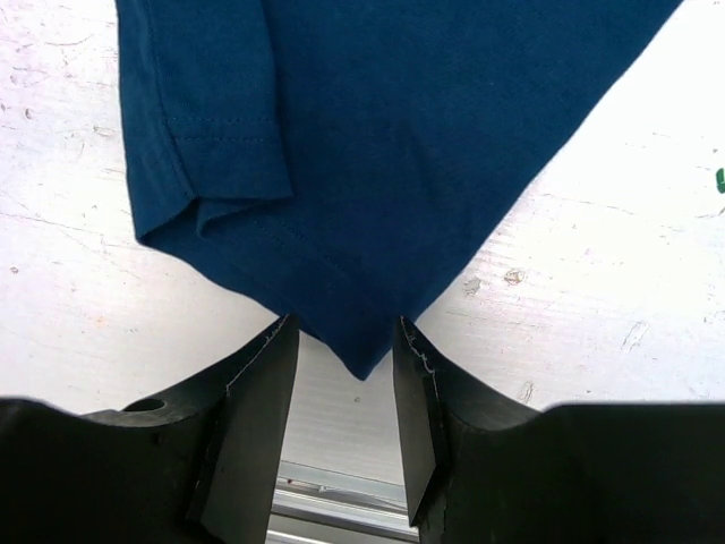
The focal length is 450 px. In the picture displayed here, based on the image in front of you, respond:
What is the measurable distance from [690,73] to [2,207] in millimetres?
254

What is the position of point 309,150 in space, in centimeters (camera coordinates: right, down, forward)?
(-1.9, -4.6, 15.7)

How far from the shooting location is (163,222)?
0.554ft

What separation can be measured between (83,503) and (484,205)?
5.59 inches

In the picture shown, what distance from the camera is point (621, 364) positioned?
171mm

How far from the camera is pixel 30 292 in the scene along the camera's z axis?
0.189m

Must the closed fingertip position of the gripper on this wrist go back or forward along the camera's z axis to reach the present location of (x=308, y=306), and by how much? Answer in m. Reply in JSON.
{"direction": "forward", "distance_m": 0.026}

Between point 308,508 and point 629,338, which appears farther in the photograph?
point 308,508

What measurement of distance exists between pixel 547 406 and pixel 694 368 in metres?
0.056

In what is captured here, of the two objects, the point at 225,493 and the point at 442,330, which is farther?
the point at 442,330

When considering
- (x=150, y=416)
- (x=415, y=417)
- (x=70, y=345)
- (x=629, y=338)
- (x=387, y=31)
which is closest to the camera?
(x=150, y=416)

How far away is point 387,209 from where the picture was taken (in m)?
0.161

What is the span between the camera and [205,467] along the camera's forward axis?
64 millimetres

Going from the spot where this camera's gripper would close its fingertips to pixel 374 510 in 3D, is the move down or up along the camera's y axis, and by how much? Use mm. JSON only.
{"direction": "down", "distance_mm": 93}

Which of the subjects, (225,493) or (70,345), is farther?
(70,345)

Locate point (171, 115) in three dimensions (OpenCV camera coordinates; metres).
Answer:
(-0.067, -0.057, 0.153)

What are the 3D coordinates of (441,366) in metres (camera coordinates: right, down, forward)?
(0.017, 0.020, 0.099)

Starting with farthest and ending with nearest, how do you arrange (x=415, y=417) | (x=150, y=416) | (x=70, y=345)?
(x=70, y=345) > (x=415, y=417) > (x=150, y=416)

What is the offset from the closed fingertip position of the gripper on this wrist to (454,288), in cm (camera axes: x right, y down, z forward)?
(4.1, -1.3, 1.8)

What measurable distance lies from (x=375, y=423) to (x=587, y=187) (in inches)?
4.91

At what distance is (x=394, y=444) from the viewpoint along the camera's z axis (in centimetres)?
19.4

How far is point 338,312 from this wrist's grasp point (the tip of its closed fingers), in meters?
0.026

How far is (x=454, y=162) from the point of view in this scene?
0.153m

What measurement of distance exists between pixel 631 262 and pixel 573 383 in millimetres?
52

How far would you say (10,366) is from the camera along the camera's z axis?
20.4 cm

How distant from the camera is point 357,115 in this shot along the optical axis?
0.151m

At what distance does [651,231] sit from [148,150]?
0.594ft
